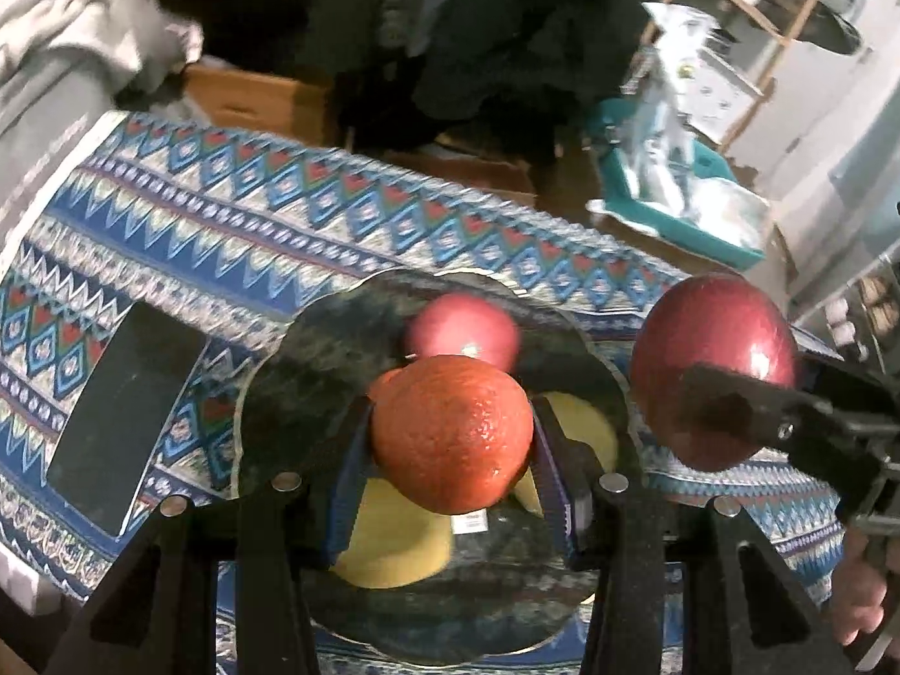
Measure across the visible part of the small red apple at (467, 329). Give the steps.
True span ≈ 6.5 cm
Edge pixels: (414, 321), (520, 338)
Span in pixels = √((520 - 414)² + (338 - 321)²) = 107 px
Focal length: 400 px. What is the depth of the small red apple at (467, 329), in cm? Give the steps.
Distance = focal length · true span / span in pixels = 400 · 6.5 / 107 = 24.3 cm
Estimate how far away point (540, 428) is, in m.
0.100
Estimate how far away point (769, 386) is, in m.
0.086
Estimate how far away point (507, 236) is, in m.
0.340
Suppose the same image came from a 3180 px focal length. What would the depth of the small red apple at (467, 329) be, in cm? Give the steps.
Distance = focal length · true span / span in pixels = 3180 · 6.5 / 107 = 193.2 cm
